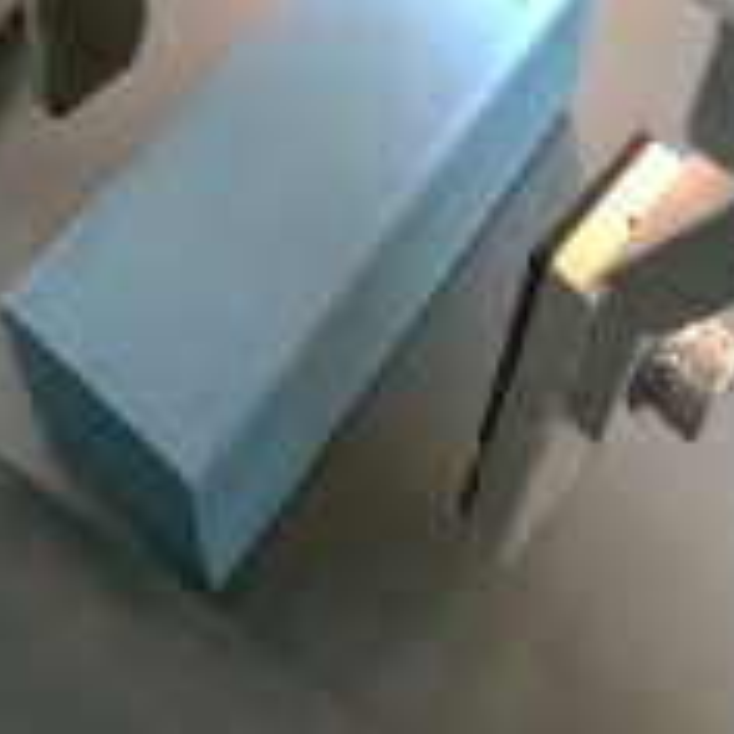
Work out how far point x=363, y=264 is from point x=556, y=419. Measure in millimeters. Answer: Straight line: 34 millimeters.
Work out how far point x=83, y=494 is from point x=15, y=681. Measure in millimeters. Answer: Straight line: 60 millimeters.
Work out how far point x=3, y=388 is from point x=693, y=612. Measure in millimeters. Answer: Straight line: 112 millimeters.
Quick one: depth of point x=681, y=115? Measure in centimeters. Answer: Approximately 19.2 centimeters.
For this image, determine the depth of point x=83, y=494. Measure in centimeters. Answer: The depth is 15.2 centimeters.
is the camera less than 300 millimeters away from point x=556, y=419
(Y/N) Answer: Y
